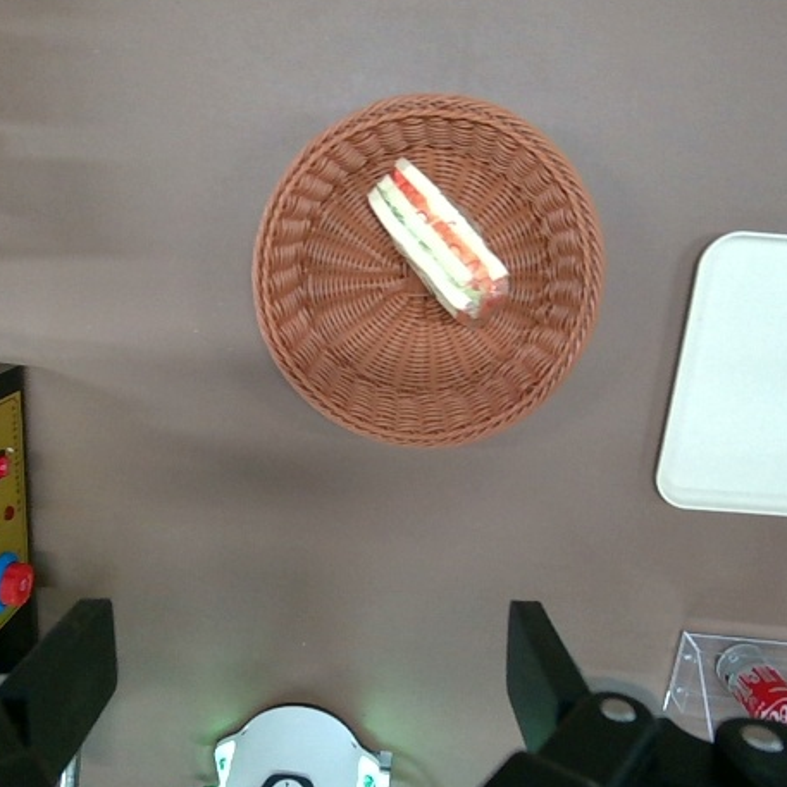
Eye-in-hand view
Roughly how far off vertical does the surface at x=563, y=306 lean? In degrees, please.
33
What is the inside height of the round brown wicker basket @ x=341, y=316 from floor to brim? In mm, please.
47
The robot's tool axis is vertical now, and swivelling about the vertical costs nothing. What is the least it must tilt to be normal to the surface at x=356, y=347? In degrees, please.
3
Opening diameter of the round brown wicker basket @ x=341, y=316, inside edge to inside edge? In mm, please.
277
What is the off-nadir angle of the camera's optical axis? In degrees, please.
16
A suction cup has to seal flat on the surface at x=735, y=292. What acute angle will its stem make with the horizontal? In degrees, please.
90
